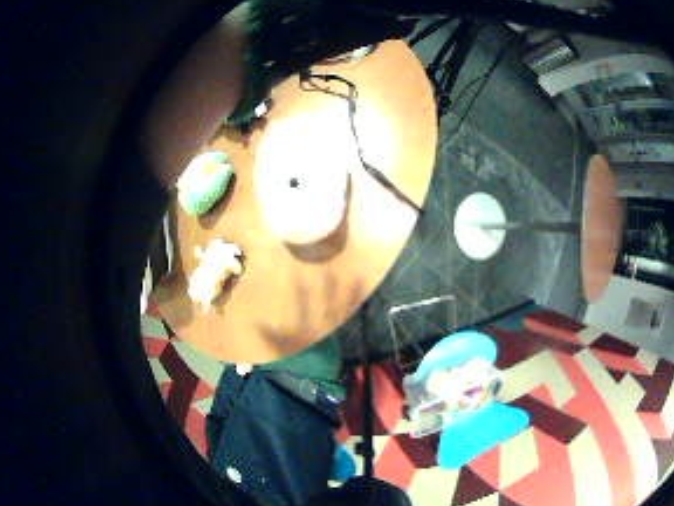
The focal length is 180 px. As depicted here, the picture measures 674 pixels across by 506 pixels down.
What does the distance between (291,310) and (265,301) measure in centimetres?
4.5

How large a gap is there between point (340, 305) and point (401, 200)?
0.183 metres

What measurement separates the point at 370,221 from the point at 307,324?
18.6 centimetres

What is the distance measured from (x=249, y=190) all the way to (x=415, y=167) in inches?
9.85

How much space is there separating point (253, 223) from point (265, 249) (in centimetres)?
4.1

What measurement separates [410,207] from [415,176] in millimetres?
49

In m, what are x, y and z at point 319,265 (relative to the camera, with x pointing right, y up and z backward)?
(-0.026, -0.019, -0.263)

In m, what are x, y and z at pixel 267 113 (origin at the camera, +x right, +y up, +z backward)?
(-0.127, 0.216, -0.234)

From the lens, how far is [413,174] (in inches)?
9.18

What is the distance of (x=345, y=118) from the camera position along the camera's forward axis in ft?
0.747

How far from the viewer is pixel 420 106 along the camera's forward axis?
213 millimetres

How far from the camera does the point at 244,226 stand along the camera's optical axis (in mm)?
257

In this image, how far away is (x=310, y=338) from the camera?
28.0 centimetres

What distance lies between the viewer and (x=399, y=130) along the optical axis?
223mm

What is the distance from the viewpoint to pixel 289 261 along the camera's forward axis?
26.2 cm

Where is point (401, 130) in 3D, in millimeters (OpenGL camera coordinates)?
(85, 190, -223)

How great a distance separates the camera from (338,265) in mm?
262

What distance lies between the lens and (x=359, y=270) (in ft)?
0.851
